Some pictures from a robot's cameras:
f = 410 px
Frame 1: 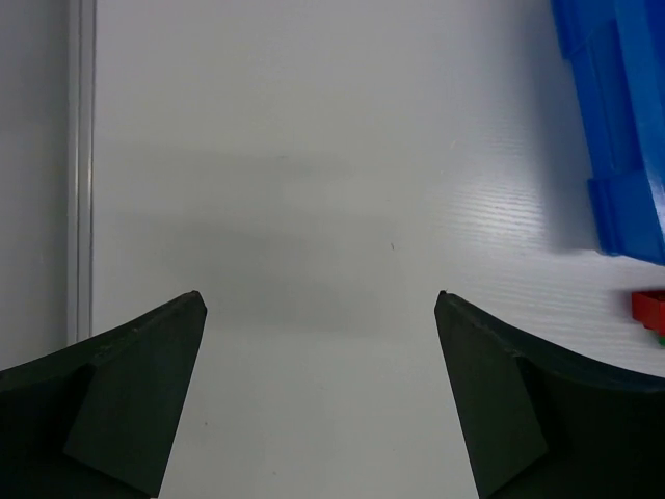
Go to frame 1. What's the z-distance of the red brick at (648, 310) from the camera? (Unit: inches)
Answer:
roughly 10.3 in
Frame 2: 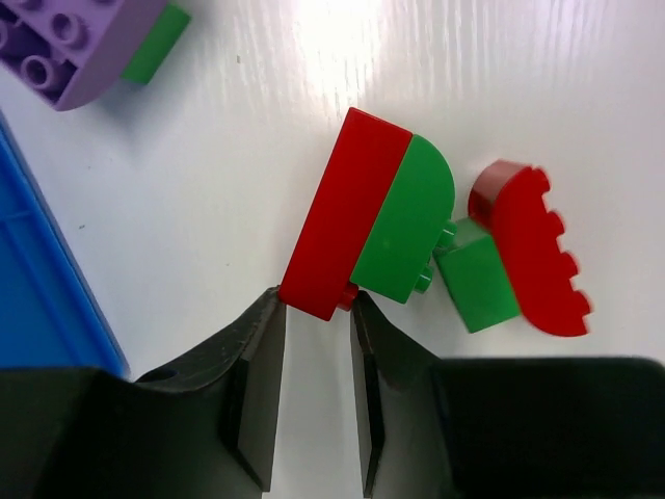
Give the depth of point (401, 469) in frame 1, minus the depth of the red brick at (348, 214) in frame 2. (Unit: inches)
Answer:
7.6 in
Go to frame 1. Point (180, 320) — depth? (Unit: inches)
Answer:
roughly 5.0 in
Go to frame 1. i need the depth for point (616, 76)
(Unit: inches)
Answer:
roughly 8.0 in
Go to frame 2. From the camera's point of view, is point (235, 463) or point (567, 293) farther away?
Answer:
point (567, 293)
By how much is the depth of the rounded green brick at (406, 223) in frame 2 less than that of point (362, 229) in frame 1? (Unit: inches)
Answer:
7.1 in
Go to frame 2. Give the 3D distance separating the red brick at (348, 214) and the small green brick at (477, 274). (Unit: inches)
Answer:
roughly 2.0 in
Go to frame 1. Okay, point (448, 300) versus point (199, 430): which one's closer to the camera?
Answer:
point (448, 300)
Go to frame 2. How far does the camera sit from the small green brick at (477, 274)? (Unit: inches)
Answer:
roughly 5.4 in
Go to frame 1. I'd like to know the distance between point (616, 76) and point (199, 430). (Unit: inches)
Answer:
roughly 14.9 in
